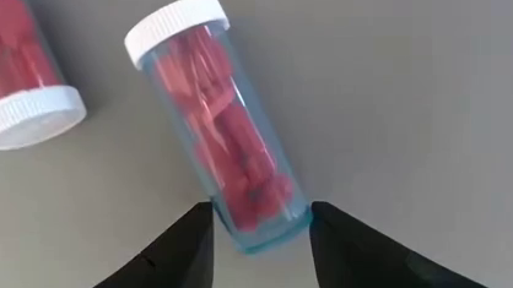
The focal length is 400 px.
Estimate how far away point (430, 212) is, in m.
0.115
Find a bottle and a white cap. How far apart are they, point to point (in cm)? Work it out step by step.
Bottle: at (179, 48), depth ≈ 9.6 cm
White cap: at (195, 10), depth ≈ 9.6 cm
Gap in the image plane ≈ 1.0 cm
Depth gap = 9.6 - 9.6 = 0.0 cm
Straight-line distance = sqrt(gap in the image plane^2 + depth gap^2) = sqrt(1.0^2 + 0.0^2) = 1.0 cm
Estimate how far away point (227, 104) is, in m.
0.096
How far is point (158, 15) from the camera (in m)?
0.095
